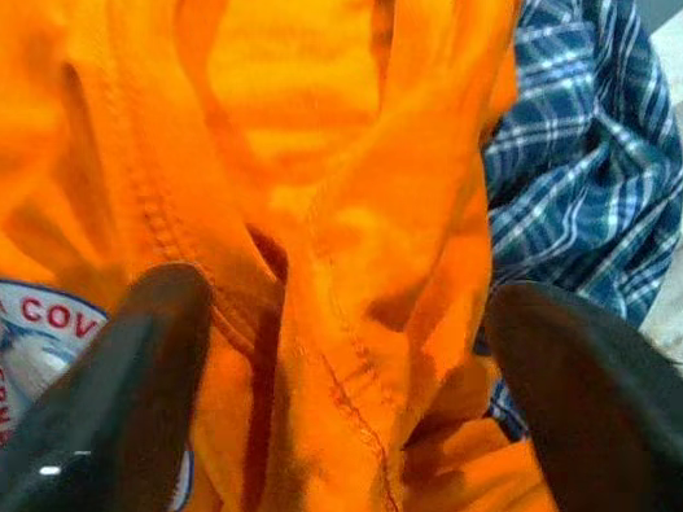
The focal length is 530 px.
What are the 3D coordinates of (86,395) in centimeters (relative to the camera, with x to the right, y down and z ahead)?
(-3.0, 1.7, 6.1)

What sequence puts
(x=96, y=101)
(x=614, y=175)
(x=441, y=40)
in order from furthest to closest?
(x=614, y=175) → (x=441, y=40) → (x=96, y=101)

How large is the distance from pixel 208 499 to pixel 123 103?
3.64 inches

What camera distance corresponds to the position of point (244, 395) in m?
0.12

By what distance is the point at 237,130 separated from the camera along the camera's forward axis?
121mm

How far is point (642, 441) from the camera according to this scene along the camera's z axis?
6.2 cm

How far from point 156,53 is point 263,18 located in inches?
1.25

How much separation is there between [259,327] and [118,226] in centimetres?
3.7

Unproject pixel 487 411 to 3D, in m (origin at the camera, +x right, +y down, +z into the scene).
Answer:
(0.044, 0.047, 0.160)

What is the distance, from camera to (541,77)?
0.545 feet

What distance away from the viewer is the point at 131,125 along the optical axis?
0.349 feet

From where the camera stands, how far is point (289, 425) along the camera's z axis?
10.6 cm

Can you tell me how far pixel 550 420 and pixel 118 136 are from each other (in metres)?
0.10

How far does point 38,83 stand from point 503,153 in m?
0.12

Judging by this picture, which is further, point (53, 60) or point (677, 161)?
point (677, 161)

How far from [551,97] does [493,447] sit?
4.27 inches

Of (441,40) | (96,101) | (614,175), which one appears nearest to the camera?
(96,101)

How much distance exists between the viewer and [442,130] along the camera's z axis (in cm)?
12.2

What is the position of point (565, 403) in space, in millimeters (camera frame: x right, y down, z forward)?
(33, 22, 78)

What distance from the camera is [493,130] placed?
0.15m

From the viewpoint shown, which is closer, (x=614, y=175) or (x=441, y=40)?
(x=441, y=40)

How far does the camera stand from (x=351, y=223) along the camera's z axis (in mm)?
117
